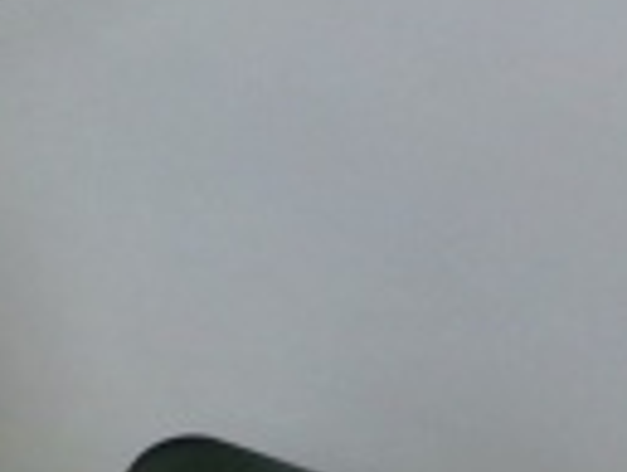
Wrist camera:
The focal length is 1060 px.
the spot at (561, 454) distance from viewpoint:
21 centimeters
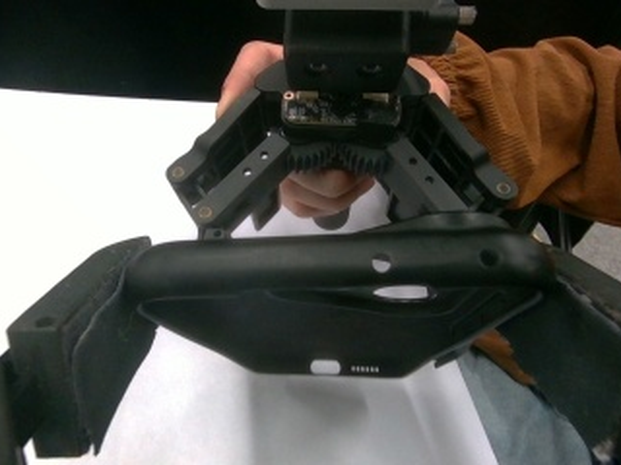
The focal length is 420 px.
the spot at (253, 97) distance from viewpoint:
18 centimeters
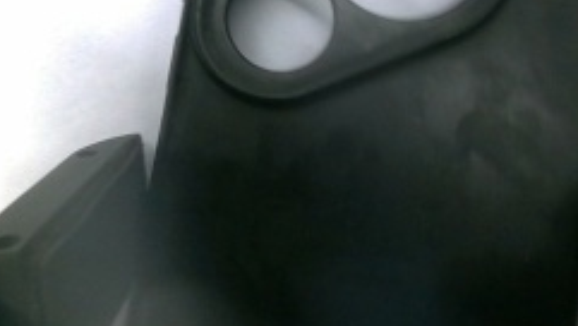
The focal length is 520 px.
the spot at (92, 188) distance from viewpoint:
7 centimeters
